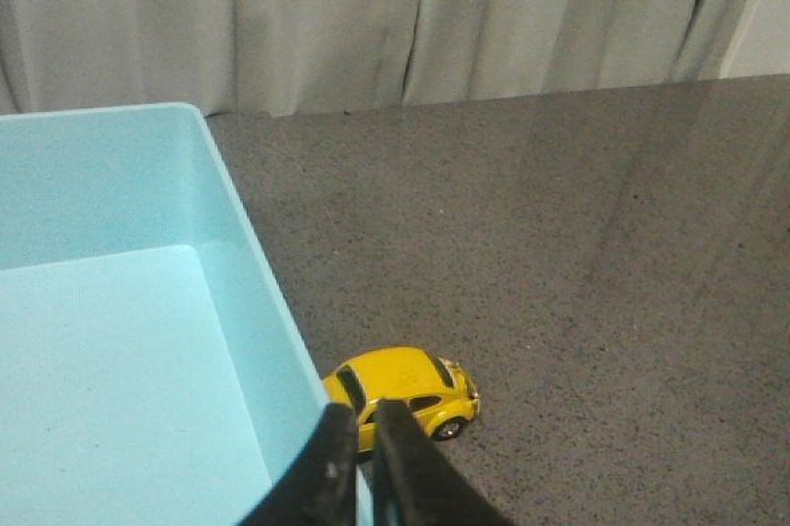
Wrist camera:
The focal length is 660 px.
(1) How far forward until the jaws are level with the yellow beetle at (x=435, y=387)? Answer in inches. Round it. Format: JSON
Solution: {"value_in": 8}
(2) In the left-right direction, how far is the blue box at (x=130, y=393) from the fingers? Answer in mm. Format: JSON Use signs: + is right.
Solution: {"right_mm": -122}
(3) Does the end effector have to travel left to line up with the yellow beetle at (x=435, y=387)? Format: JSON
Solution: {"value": false}
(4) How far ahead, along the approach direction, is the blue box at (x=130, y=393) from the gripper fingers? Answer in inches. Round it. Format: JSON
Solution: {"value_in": 9}
